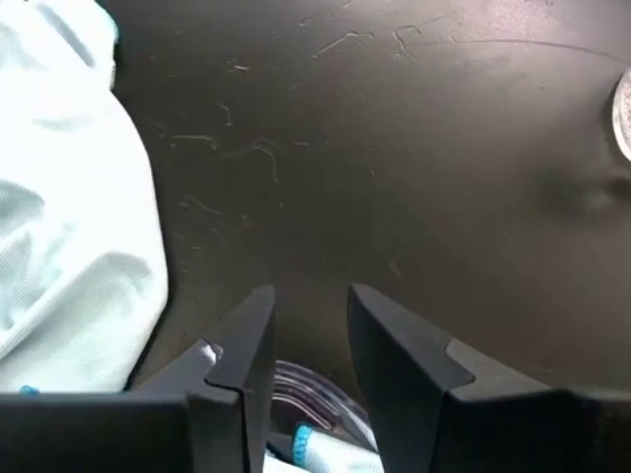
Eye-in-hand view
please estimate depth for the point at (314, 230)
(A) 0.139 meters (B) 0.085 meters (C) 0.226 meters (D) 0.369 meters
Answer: (C) 0.226 meters
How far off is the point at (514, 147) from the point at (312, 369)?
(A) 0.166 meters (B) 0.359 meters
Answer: (A) 0.166 meters
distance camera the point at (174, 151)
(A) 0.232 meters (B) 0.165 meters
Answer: (A) 0.232 meters
